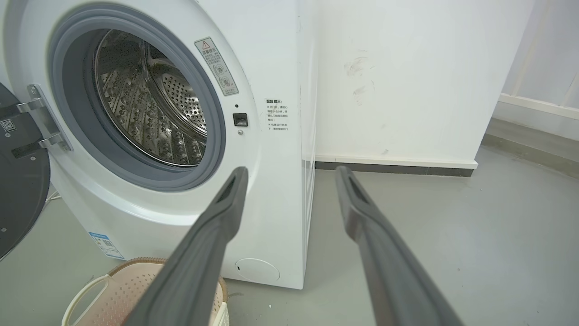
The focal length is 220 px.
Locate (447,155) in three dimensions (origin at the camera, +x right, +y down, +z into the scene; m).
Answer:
(0.663, -0.018, 0.909)

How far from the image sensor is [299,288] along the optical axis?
0.559 metres

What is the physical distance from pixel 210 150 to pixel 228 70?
144mm

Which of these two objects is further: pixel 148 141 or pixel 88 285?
pixel 148 141

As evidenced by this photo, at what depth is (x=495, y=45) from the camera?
689 mm

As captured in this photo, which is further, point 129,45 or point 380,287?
point 129,45

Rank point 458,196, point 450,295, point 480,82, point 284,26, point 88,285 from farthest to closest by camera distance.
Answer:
point 458,196, point 480,82, point 450,295, point 88,285, point 284,26

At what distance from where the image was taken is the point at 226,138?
0.377 meters

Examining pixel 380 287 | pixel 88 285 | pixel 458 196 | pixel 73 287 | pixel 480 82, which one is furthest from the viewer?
pixel 458 196

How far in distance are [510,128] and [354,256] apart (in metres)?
1.238

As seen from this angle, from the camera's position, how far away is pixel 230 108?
0.346 m

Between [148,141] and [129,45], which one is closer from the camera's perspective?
[129,45]

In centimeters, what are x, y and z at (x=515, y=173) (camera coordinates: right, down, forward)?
(103.0, 6.5, 95.5)

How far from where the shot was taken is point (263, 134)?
1.109 feet

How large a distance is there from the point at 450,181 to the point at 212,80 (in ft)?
3.380

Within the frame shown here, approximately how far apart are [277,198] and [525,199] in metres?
1.036

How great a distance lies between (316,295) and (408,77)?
0.773m

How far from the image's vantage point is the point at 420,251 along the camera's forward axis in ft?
2.163

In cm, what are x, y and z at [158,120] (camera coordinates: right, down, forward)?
(-44.1, -13.2, 75.1)

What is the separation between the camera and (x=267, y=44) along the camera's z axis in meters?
0.271

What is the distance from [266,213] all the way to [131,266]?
365mm

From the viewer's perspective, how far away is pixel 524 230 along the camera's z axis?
0.704 meters

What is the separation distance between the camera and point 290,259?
1.628ft
